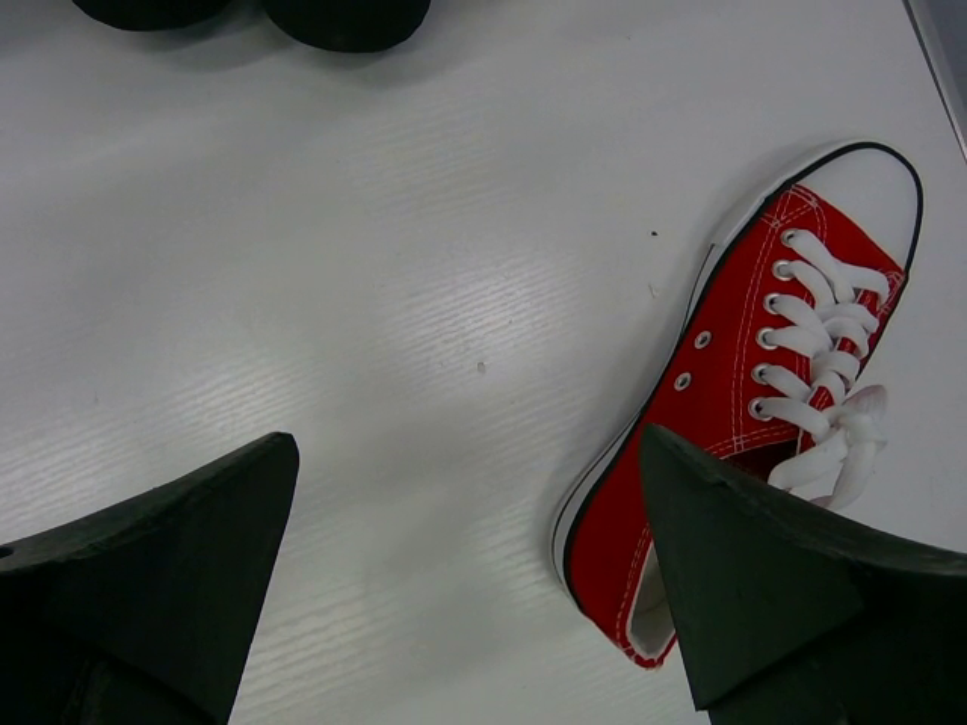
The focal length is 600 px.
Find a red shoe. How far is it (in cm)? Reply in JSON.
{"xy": [801, 283], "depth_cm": 24.1}
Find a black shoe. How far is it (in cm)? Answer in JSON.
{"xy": [348, 26], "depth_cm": 22.8}
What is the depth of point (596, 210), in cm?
28.7
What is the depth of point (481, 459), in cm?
27.3
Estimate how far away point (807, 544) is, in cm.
7.5
